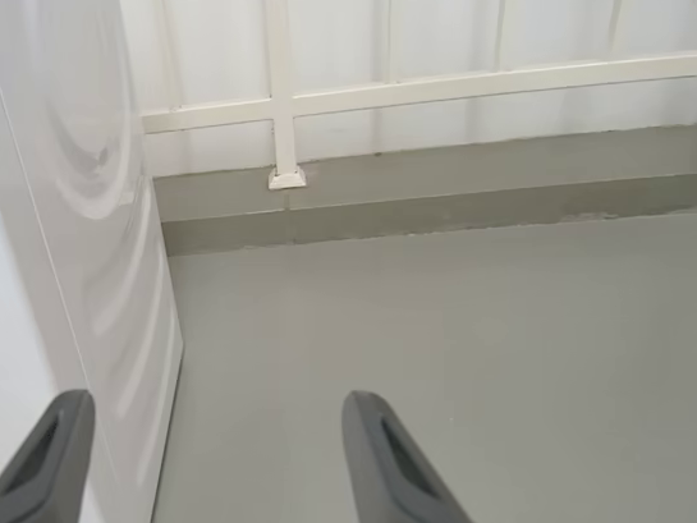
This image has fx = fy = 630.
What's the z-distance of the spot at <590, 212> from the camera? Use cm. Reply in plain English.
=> The spot at <590, 212> lies at roughly 118 centimetres from the camera.
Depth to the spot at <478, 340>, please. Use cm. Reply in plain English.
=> In camera coordinates, the spot at <478, 340> has a depth of 90 centimetres.
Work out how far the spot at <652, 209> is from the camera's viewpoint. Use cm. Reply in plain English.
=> Seen from the camera, the spot at <652, 209> lies at a depth of 119 centimetres.
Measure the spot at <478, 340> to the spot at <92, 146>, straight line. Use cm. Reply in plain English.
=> Measured in 3D, the distance from the spot at <478, 340> to the spot at <92, 146> is 59 centimetres.
